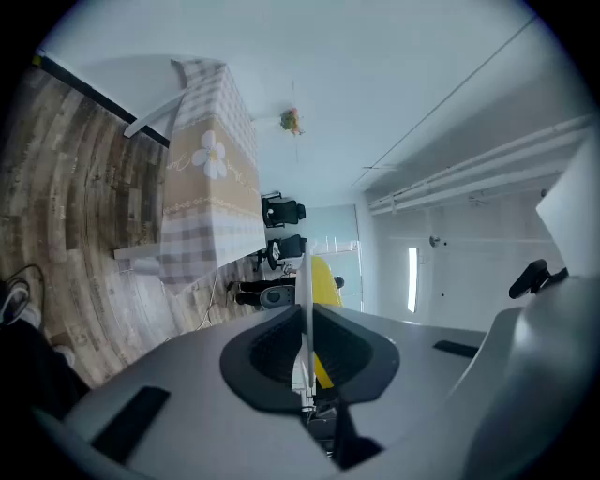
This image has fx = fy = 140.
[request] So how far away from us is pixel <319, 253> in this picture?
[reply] 311.0cm from the camera.
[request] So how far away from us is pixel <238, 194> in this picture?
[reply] 58.3cm from the camera.
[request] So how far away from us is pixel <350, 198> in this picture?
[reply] 310.9cm from the camera.
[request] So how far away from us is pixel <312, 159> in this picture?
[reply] 151.4cm from the camera.
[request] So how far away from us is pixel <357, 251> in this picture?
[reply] 316.2cm from the camera.
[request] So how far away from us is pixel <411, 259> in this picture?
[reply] 202.3cm from the camera.
